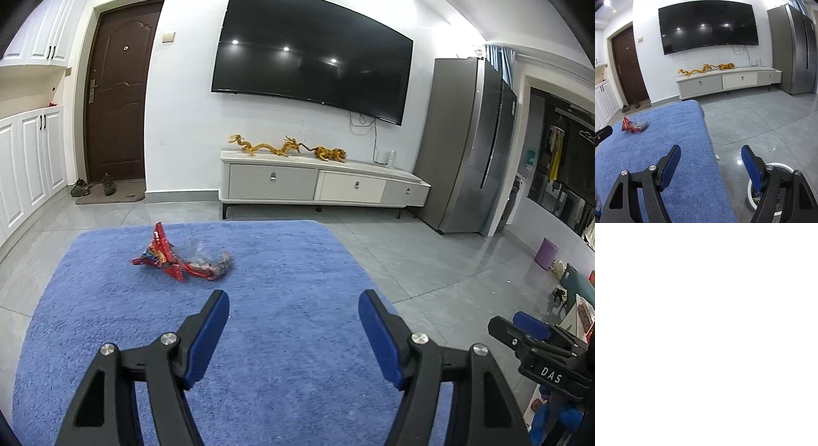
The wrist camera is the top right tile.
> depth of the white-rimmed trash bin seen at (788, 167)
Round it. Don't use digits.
Thirty-two centimetres.
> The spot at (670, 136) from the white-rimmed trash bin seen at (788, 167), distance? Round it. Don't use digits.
Fifty-two centimetres.
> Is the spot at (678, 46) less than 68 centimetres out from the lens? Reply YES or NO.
NO.
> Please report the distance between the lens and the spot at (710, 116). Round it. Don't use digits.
One hundred twenty-four centimetres.
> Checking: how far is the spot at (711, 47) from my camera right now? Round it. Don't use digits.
One hundred forty-four centimetres.
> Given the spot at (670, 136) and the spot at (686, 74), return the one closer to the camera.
The spot at (670, 136).
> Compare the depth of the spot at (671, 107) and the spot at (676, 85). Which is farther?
The spot at (676, 85).
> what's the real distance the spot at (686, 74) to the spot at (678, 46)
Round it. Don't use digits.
Forty-seven centimetres.
